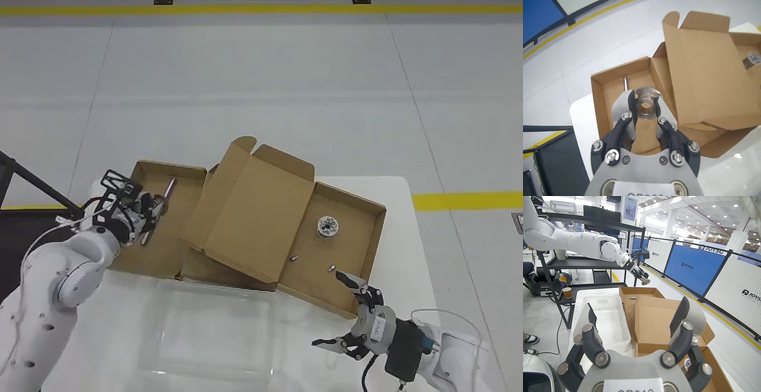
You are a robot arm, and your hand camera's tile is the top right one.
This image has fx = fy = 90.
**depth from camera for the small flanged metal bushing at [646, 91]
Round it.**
Around 13 cm

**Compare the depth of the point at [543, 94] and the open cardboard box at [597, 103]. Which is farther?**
The point at [543, 94]

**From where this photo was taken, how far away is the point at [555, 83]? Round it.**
Around 113 cm

